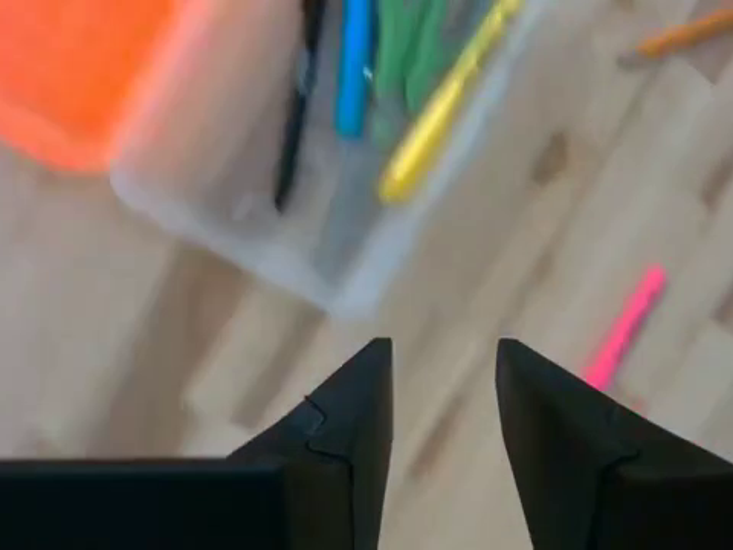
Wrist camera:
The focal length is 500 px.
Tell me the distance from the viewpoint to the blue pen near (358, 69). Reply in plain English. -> Maybe 0.248 m.
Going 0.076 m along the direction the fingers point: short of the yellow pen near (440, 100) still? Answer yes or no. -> yes
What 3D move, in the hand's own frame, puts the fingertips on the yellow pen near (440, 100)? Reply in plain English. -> You'd move 0.007 m to the right, 0.055 m up and 0.184 m forward.
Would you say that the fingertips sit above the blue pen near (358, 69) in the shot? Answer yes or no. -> No.
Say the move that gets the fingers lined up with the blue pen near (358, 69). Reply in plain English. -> 0.035 m to the left and 0.070 m up.
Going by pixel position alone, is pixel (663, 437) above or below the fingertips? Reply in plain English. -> Pixel (663, 437) appears below the fingertips in the picture.
